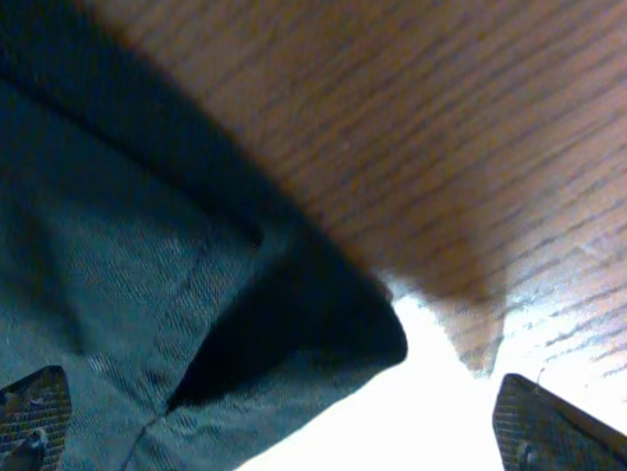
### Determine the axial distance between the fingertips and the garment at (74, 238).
approx. 0.013 m

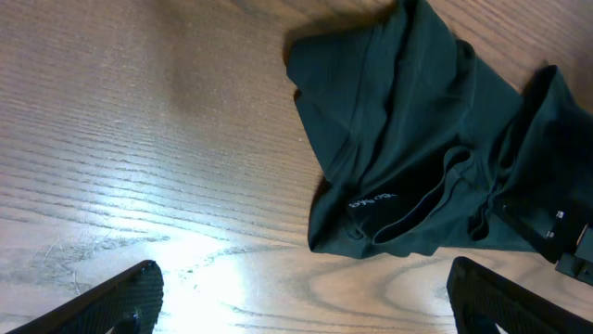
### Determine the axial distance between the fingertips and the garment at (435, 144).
approx. 0.201 m

